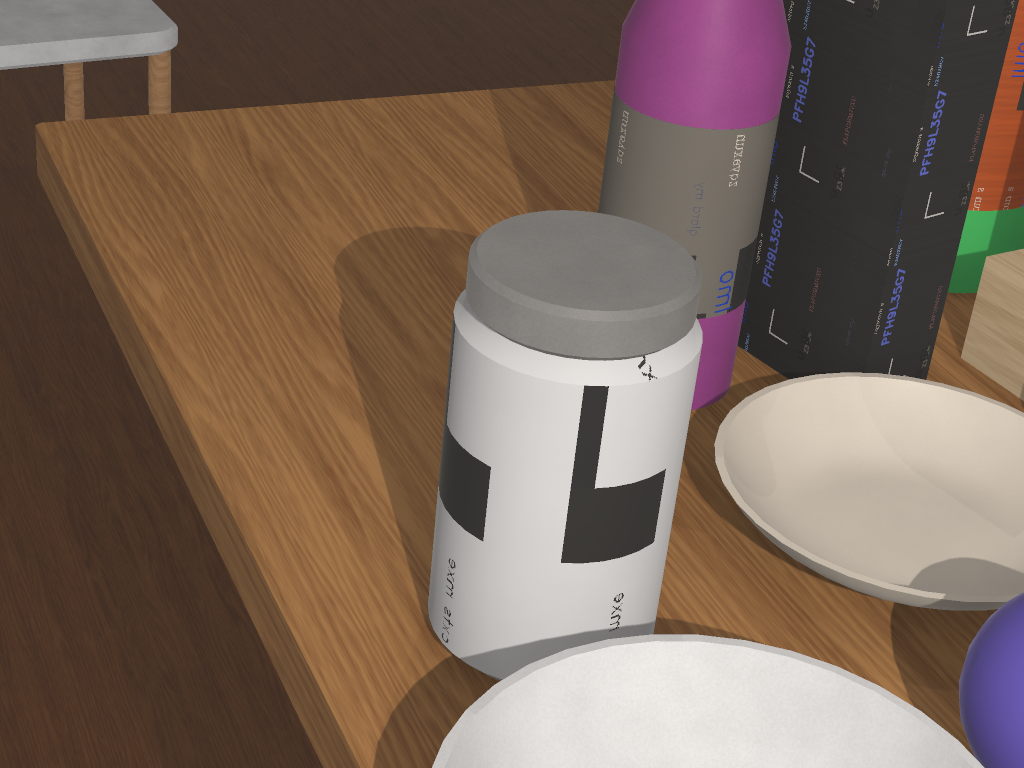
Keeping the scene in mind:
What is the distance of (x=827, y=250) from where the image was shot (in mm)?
676

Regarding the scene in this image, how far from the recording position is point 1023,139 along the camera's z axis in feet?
2.49

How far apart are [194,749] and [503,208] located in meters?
1.14

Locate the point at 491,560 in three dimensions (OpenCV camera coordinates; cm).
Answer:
(-0.6, 5.0, 51.2)

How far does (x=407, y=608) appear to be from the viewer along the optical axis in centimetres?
56.4

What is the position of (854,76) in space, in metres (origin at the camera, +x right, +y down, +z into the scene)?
(0.122, -0.110, 0.644)

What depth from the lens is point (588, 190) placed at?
84.9 cm

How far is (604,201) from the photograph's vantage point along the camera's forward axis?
0.66 m

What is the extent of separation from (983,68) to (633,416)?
0.756 feet

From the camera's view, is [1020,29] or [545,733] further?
[1020,29]

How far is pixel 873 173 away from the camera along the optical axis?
25.50 inches

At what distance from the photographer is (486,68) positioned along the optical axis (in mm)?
3534

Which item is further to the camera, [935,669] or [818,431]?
[818,431]

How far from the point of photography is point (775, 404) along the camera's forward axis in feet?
2.14

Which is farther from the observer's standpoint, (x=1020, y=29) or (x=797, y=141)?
(x=1020, y=29)

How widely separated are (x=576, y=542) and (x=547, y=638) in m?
0.04

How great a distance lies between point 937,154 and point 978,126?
0.02m
